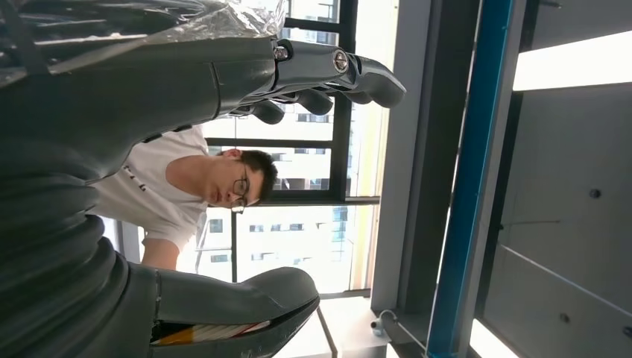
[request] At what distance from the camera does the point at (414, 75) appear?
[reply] Its depth is about 272 centimetres.
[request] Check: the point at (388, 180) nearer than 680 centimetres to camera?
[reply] yes
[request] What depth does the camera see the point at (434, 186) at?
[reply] It's about 285 centimetres away.
